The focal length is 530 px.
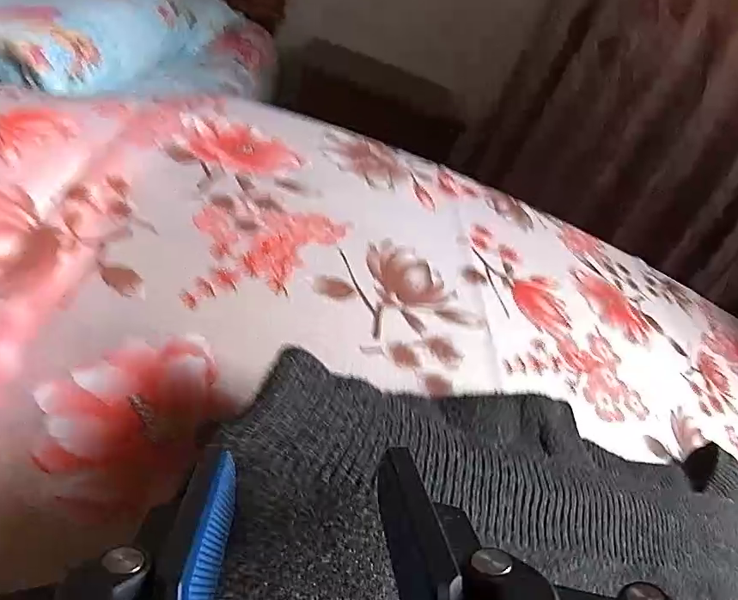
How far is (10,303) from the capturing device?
16.2 cm

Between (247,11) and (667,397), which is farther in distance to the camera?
(247,11)

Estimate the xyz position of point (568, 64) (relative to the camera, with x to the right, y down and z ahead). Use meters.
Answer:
(0.544, -0.622, 1.238)

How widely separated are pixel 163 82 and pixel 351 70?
0.701 meters

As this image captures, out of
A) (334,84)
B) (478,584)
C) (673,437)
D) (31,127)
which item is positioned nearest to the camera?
(478,584)

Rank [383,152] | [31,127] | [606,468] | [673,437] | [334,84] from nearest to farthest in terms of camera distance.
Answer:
1. [606,468]
2. [31,127]
3. [673,437]
4. [383,152]
5. [334,84]

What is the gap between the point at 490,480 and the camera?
0.166 meters

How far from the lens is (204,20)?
1.052m

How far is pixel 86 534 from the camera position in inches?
4.82

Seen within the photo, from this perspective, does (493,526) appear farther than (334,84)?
No

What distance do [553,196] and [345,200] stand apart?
0.996 m

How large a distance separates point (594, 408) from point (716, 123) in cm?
73.0

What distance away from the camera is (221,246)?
240mm

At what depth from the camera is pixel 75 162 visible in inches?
9.21

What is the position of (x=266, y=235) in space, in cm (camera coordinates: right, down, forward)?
(-5.1, -3.3, 26.1)

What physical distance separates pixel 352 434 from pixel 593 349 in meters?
0.220

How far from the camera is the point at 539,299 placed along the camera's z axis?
1.068ft

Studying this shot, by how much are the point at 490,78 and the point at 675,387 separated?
4.921ft

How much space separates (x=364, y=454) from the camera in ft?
0.466

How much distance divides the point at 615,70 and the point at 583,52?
0.173m

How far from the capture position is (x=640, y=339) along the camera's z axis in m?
0.351

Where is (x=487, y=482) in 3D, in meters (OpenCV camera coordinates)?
(0.040, 0.059, 0.164)

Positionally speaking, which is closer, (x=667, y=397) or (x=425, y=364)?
(x=425, y=364)
